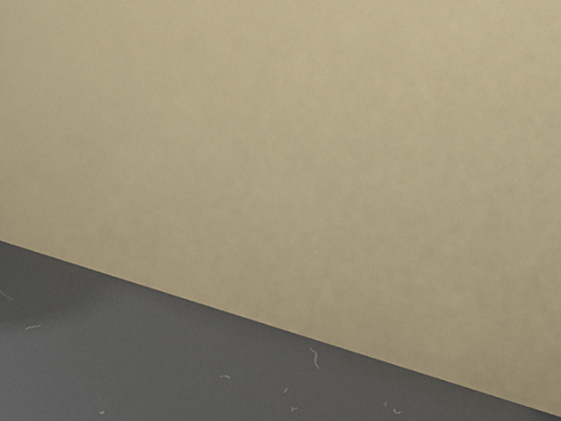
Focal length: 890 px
Can you tell how much farther the camera is from the spot at pixel 83,75 than from the spot at pixel 501,89? Round it. Don't use digits.
Five inches

distance camera the spot at pixel 555,242
Round it. Don't use digits.
Twelve inches

Under 10 inches from the camera, the spot at pixel 369,268? Reply YES or NO.
NO

How far into the scene is the spot at pixel 441,152, counting from the camera? Round it. Don't use digits.
Thirteen inches

